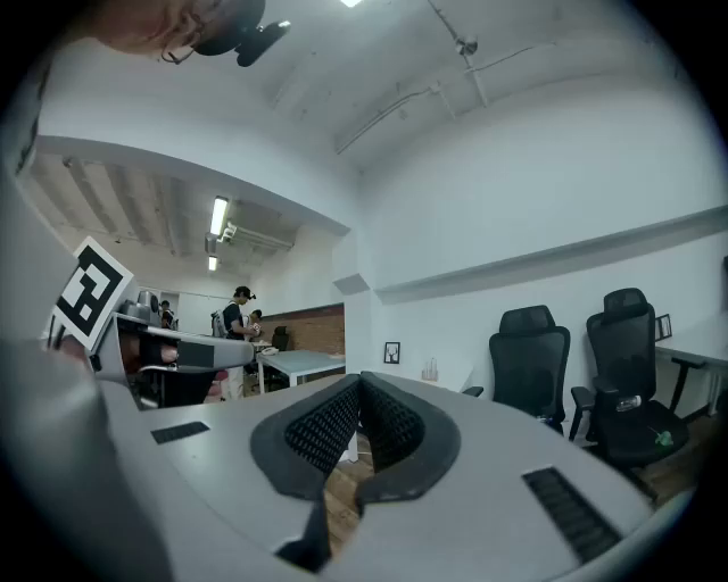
Point (425, 168) — depth?
Answer:
~1.39m
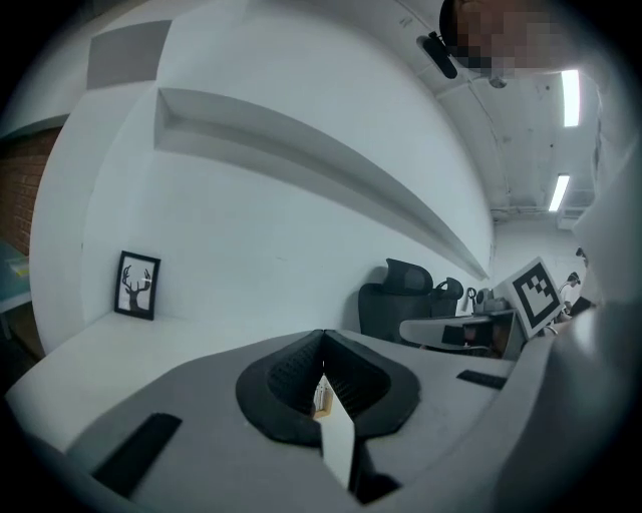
Point (225, 188) — depth?
Answer:
~0.44m
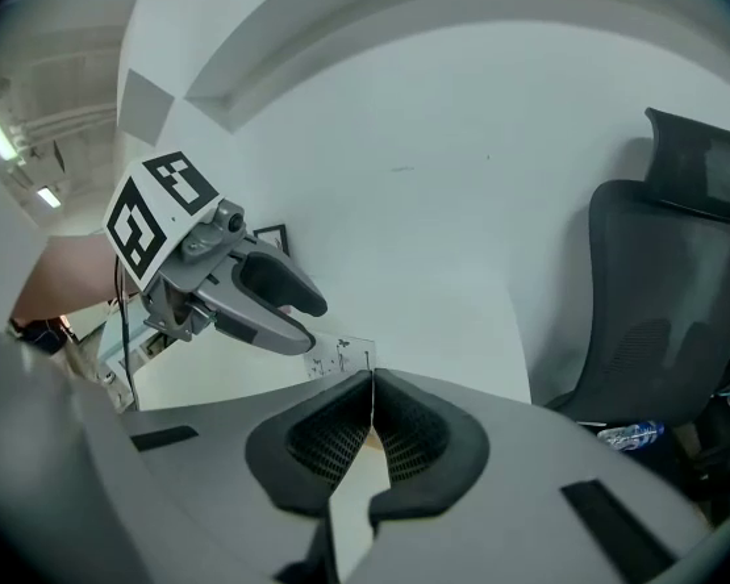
Point (209, 199) — depth?
Answer:
~0.12m
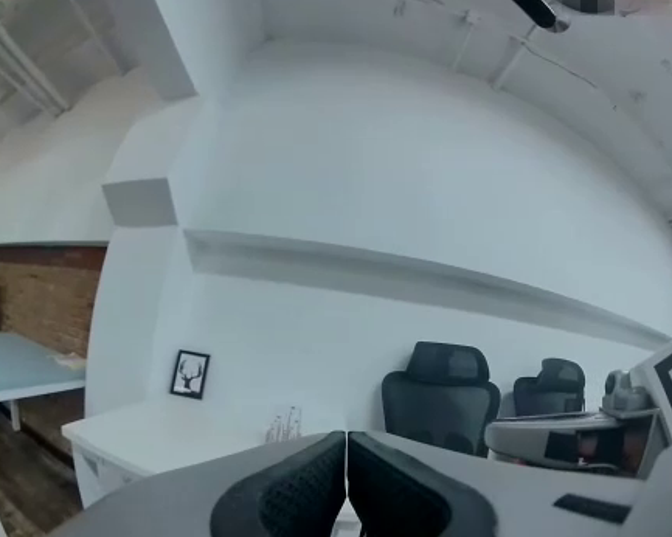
Point (354, 393) — depth?
Answer:
~0.90m
